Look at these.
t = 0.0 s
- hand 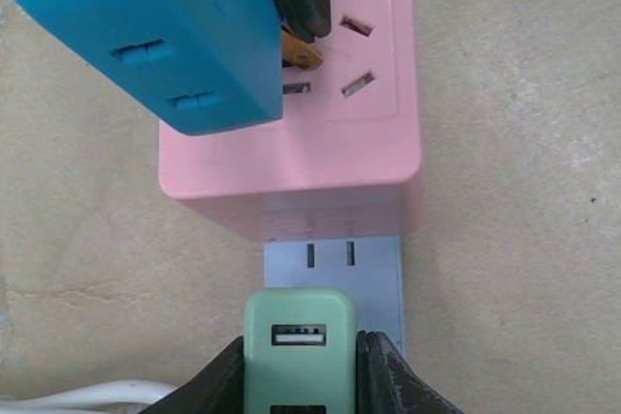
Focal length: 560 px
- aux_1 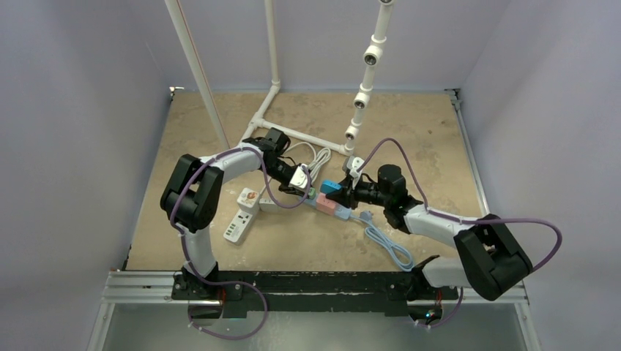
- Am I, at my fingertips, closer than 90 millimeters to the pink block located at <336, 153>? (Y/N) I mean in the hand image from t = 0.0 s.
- Y.
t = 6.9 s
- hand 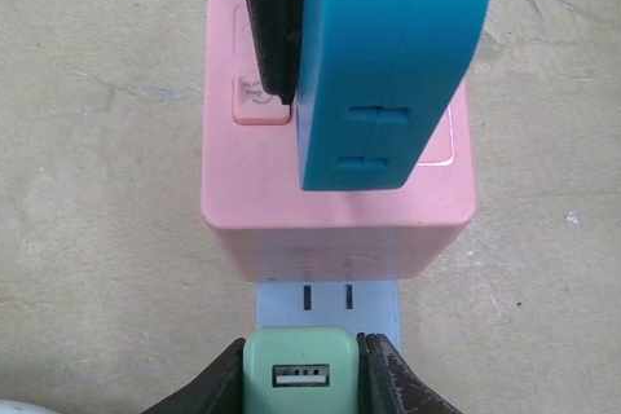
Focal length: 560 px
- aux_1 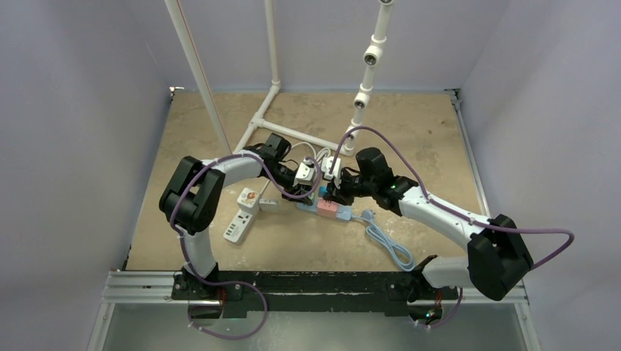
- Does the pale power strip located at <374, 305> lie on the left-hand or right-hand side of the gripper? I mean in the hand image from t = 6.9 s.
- Right.
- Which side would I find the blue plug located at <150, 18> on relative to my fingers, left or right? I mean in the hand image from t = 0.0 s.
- Left.
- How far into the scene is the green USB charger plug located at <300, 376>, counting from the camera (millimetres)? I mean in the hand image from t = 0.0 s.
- 124 millimeters.
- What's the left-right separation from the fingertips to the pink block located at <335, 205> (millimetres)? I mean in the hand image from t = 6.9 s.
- 6 millimeters right.
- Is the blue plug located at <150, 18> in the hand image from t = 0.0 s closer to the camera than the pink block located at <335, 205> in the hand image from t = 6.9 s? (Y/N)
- Y.
